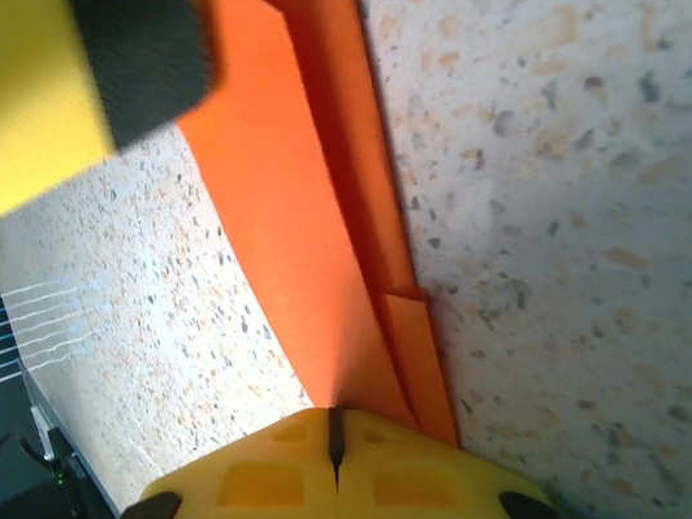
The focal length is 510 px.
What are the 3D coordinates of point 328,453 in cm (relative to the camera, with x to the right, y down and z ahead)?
(-0.3, 2.7, 7.3)

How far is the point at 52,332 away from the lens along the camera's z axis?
0.358 meters

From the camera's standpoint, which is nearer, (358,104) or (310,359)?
(358,104)

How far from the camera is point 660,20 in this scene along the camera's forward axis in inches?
1.68

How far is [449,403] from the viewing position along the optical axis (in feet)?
0.244

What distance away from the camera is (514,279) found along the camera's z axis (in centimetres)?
6.1

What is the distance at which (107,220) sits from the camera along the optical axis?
0.589 feet

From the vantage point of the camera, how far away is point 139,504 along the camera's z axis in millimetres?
61

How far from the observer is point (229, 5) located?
74 millimetres

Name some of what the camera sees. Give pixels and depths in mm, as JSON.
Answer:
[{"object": "orange paper", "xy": [305, 230], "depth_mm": 83}]

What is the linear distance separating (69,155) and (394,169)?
2.15 inches

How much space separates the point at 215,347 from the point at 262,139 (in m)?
0.072

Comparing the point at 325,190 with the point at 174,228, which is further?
the point at 174,228

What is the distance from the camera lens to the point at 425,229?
0.226ft

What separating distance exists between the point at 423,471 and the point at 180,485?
0.032m

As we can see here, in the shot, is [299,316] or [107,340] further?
[107,340]

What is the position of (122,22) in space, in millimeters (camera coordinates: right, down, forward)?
(-32, -34, 71)
